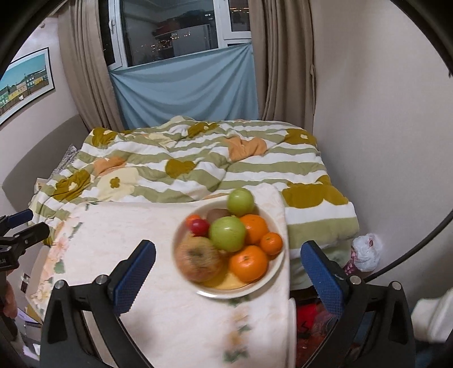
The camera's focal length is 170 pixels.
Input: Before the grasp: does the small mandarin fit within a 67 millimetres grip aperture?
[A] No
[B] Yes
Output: [B]
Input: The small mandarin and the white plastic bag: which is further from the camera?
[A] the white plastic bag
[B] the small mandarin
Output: [A]
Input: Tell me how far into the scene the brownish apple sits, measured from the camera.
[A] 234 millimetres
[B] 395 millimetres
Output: [A]
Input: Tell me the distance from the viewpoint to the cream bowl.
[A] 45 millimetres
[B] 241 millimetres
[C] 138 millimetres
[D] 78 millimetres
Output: [B]
